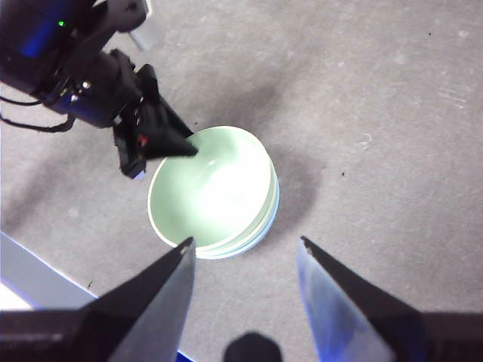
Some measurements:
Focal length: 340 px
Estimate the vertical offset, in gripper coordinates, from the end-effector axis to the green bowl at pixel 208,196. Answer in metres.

down by 0.090 metres

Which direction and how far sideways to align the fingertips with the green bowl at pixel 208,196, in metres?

left by 0.045 metres

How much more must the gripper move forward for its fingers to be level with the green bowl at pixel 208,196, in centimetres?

25.0 centimetres

